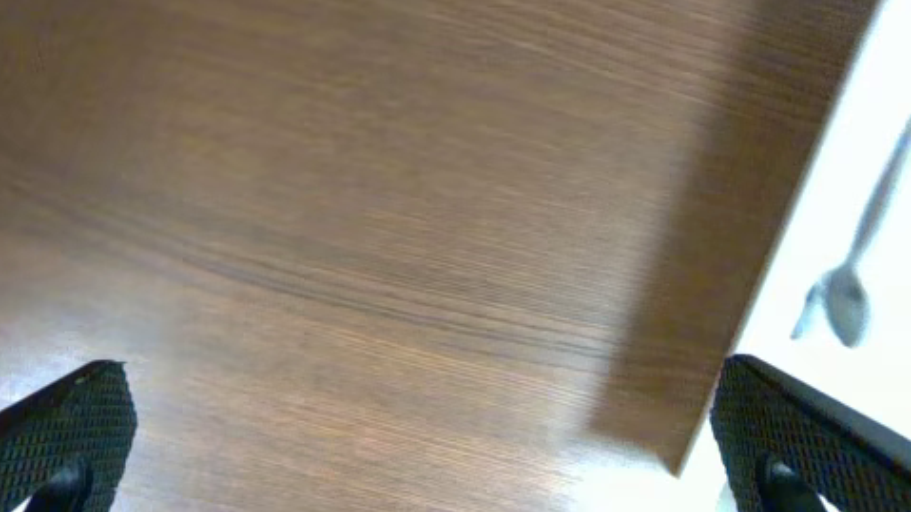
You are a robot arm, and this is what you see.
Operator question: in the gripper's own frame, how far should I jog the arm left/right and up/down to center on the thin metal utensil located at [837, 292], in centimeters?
right 23.0 cm, then down 13.8 cm

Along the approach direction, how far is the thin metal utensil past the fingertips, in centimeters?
about 20.9 cm

